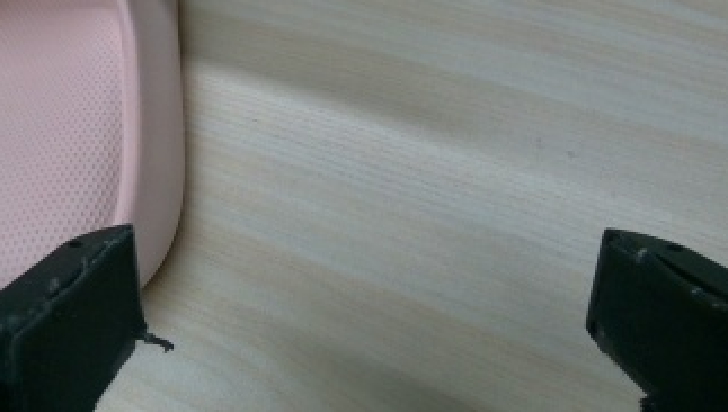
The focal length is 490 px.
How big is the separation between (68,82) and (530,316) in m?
0.16

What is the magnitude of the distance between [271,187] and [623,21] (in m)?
0.14

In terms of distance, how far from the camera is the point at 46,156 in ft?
0.46

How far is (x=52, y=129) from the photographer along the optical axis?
0.471ft

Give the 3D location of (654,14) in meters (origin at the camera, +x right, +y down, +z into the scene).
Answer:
(0.101, -0.067, 0.182)

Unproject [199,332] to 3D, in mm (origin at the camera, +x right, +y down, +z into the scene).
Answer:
(-52, 40, 149)

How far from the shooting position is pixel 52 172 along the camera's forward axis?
0.452ft

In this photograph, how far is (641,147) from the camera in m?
0.16

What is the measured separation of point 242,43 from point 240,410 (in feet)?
0.44

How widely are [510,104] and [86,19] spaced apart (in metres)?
0.15

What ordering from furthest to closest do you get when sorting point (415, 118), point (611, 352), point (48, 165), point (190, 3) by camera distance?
point (190, 3) > point (415, 118) > point (48, 165) > point (611, 352)

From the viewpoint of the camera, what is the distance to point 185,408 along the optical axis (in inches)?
5.58

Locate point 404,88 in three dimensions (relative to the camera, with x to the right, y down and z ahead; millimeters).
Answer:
(14, -41, 176)

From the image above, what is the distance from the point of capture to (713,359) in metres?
0.07

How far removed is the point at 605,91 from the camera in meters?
0.17

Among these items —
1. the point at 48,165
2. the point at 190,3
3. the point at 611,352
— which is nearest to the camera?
the point at 611,352

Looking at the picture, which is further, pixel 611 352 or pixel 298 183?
pixel 298 183

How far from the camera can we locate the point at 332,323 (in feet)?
0.49

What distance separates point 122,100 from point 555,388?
0.15 metres

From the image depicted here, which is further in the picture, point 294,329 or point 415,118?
point 415,118

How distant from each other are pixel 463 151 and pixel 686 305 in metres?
0.10

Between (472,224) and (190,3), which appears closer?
(472,224)

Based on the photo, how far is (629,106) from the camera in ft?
0.56
